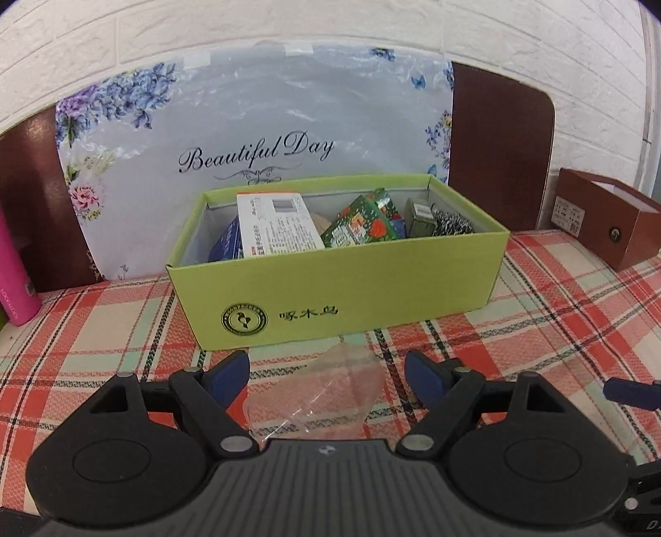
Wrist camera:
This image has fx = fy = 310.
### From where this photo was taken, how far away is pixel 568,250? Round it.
About 0.36 metres.

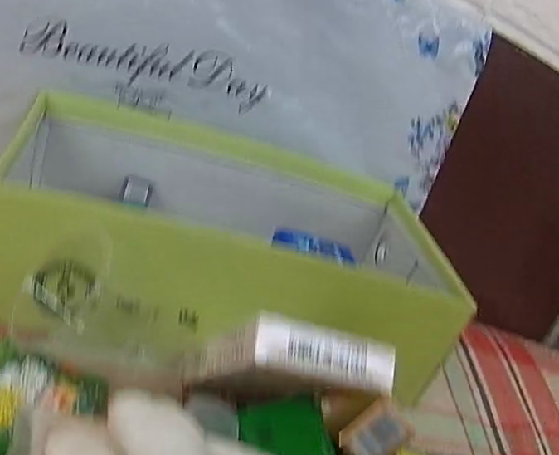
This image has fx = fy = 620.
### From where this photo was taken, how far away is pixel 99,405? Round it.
About 0.26 metres.

